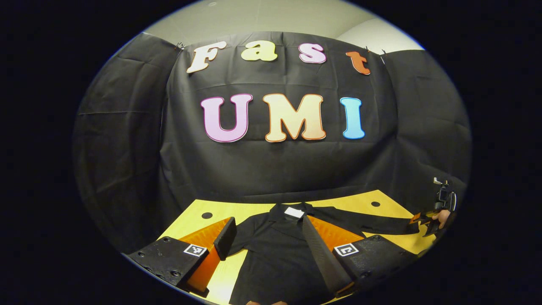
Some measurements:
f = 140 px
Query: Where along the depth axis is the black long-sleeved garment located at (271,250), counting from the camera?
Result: 32.3 centimeters
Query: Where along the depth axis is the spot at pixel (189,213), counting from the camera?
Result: 51.8 centimeters
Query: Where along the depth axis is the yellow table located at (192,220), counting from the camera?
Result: 46.4 centimeters
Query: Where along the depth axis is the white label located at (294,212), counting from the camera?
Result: 54.7 centimeters
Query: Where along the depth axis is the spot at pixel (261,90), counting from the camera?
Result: 68.5 centimeters
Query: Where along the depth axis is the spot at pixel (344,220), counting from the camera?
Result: 41.7 centimeters
